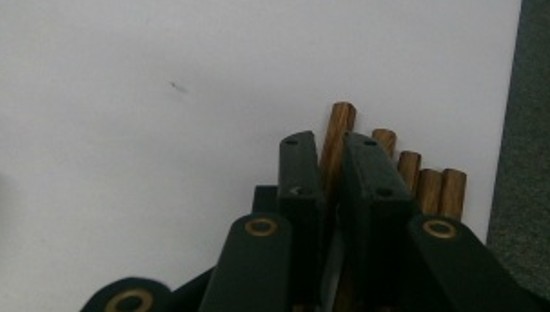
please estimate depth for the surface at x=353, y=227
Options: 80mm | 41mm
80mm

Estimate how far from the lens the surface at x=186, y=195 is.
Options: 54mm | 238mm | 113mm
113mm

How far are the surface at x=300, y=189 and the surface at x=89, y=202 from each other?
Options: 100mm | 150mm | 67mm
67mm

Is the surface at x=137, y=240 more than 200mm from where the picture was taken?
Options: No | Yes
No

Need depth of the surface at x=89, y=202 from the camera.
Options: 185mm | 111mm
111mm

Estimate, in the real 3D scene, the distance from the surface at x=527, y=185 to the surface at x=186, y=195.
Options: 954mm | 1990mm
954mm

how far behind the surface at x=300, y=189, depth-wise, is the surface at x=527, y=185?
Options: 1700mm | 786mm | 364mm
786mm

